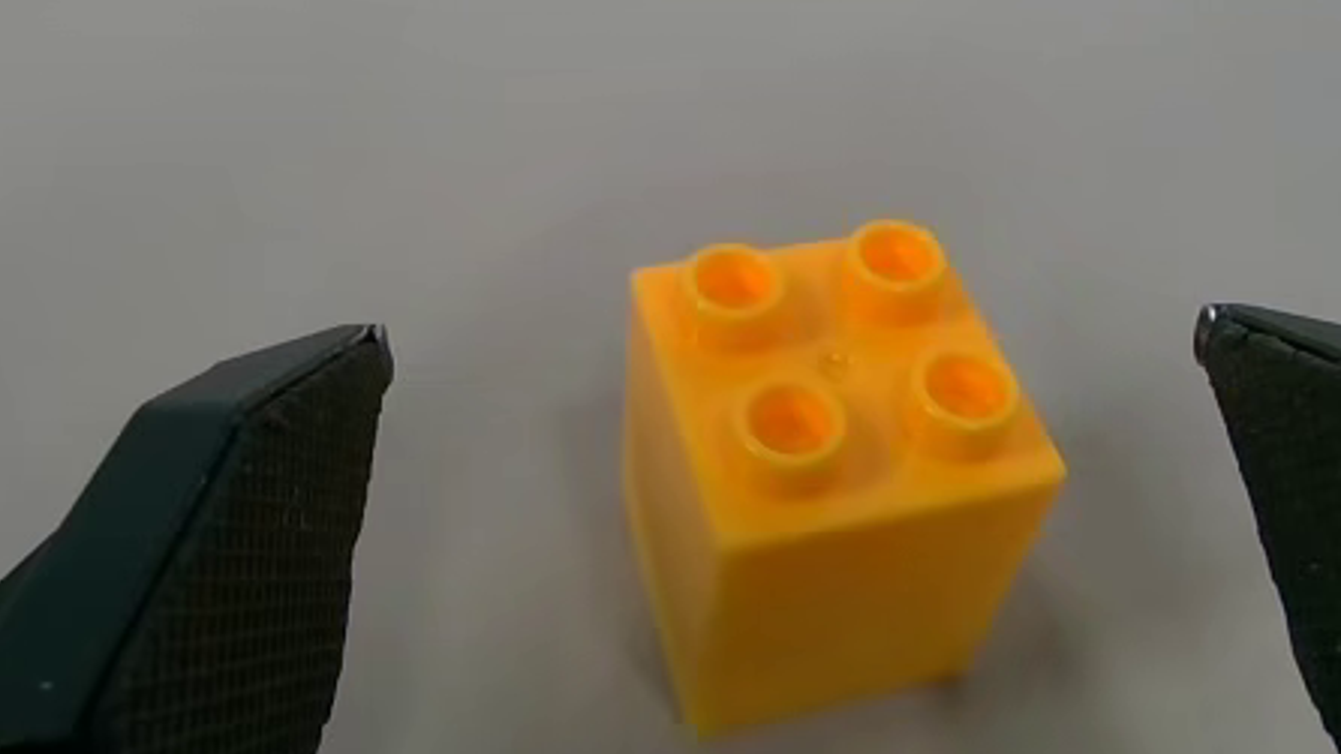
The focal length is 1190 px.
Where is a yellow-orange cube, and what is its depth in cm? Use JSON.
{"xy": [840, 458], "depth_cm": 9.9}
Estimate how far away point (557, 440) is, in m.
0.13
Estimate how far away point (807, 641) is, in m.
0.11
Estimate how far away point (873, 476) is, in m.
0.10
